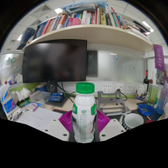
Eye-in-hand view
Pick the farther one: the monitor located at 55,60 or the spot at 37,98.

monitor located at 55,60

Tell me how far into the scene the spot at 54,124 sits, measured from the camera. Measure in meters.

0.077

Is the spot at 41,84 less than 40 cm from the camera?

No

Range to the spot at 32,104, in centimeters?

31.3

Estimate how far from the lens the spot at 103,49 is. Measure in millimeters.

481

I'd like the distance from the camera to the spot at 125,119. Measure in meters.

0.153

